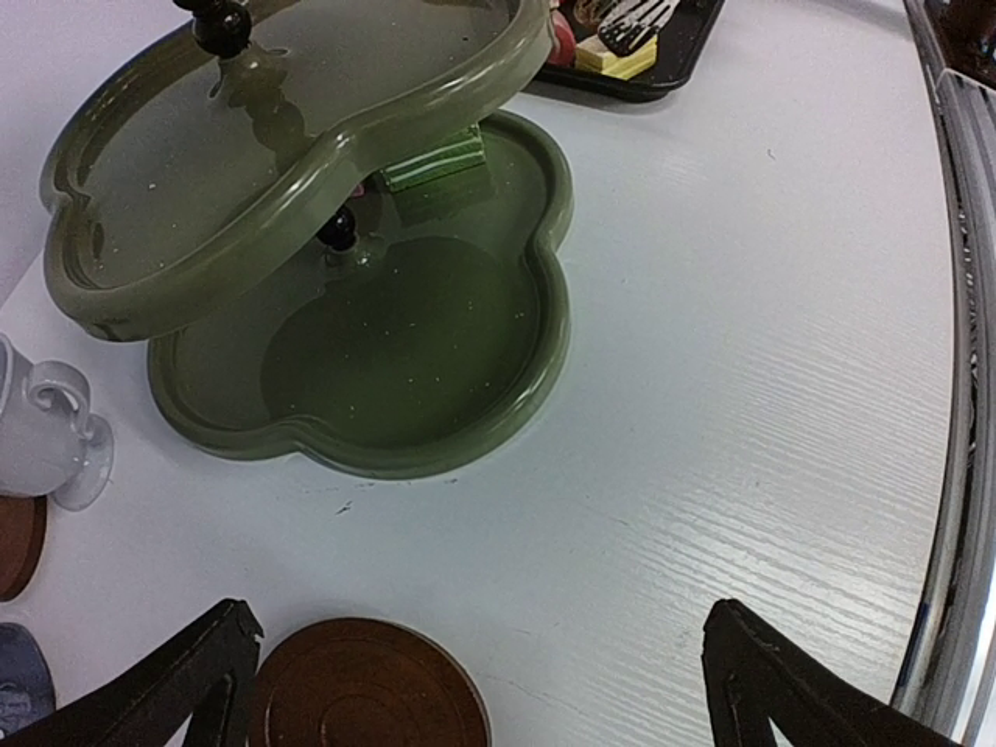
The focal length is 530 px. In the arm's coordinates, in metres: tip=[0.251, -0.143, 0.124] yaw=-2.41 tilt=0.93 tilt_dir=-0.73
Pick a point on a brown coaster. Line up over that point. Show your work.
Brown coaster: pixel (347, 683)
Where the gripper would land: (525, 628)
Gap right in the picture ≈ -0.074 m
Gap up in the picture ≈ -0.027 m
Picture right, in the arm's axes = (cos(yaw), sin(yaw)) = (cos(-2.41), sin(-2.41)) = (-0.744, -0.668)
Picture up, in the arm's axes = (-sin(yaw), cos(yaw)) = (0.668, -0.744)
Move = gap right * picture right + gap up * picture up = -0.074 * (-0.744, -0.668) + (-0.027) * (0.668, -0.744) = (0.037, 0.070) m
Target = tip + move = (0.251, -0.143) + (0.037, 0.070) = (0.288, -0.073) m
Length of the move = sqrt(0.037^2 + 0.070^2) = 0.079 m
Lined up before moving (within 0.02 m)? 0.079 >= 0.02, so no
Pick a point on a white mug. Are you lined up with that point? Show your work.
White mug: pixel (56, 447)
Where the gripper would land: (525, 628)
Gap right in the picture ≈ -0.245 m
Gap up in the picture ≈ 0.065 m
Picture right, in the arm's axes = (cos(yaw), sin(yaw)) = (cos(-2.41), sin(-2.41)) = (-0.744, -0.668)
Picture up, in the arm's axes = (-sin(yaw), cos(yaw)) = (0.668, -0.744)
Move = gap right * picture right + gap up * picture up = -0.245 * (-0.744, -0.668) + 0.065 * (0.668, -0.744) = (0.226, 0.115) m
Target = tip + move = (0.251, -0.143) + (0.226, 0.115) = (0.477, -0.028) m
Length of the move = sqrt(0.226^2 + 0.115^2) = 0.254 m
Lined up (within 0.02 m)? 0.254 >= 0.02, so no
